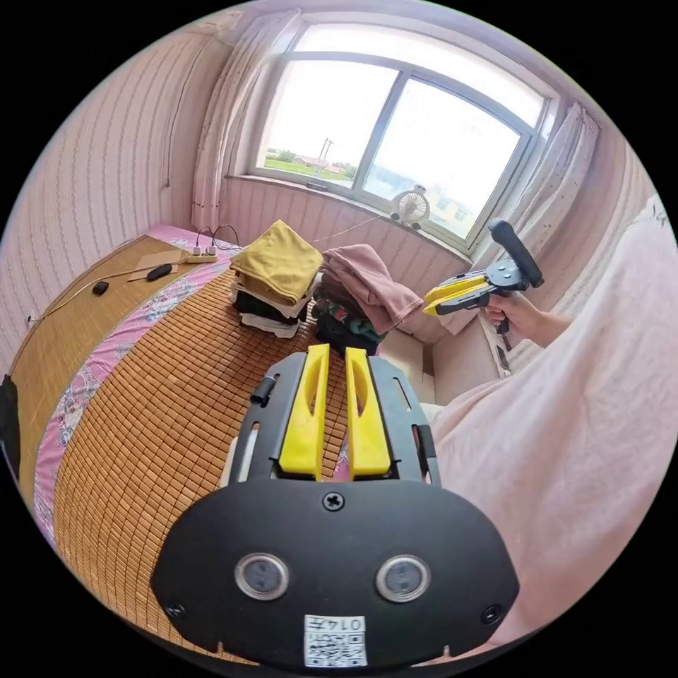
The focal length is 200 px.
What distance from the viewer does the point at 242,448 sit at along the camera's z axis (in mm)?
62

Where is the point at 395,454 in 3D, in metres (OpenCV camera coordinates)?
(0.019, 0.039, 0.064)

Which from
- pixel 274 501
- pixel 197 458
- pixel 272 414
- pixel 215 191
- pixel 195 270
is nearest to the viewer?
pixel 274 501

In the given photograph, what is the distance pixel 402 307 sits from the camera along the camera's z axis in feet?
1.843

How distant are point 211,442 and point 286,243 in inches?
25.30

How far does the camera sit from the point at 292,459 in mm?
61

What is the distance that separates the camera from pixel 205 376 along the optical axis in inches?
18.49

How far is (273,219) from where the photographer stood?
4.606 feet

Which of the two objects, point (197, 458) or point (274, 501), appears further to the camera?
point (197, 458)

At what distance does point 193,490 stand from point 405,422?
47.7 centimetres

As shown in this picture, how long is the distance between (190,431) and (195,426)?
19 mm

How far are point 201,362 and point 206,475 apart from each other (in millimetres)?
313

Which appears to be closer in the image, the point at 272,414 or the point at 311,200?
the point at 272,414

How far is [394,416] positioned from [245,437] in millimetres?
60

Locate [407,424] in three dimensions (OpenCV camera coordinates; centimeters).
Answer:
(2.6, 3.2, 7.4)

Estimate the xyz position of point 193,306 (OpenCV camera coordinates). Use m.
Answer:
(-0.553, -0.141, 0.607)

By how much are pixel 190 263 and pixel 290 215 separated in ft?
3.046

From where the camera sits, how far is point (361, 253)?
2.054 feet

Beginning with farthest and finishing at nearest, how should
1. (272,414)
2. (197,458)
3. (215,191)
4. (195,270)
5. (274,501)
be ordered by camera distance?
(215,191) > (195,270) > (197,458) > (272,414) > (274,501)

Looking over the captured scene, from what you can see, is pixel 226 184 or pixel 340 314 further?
pixel 226 184

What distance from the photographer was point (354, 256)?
0.625 m

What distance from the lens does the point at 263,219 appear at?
1.430 meters

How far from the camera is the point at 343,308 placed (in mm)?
645
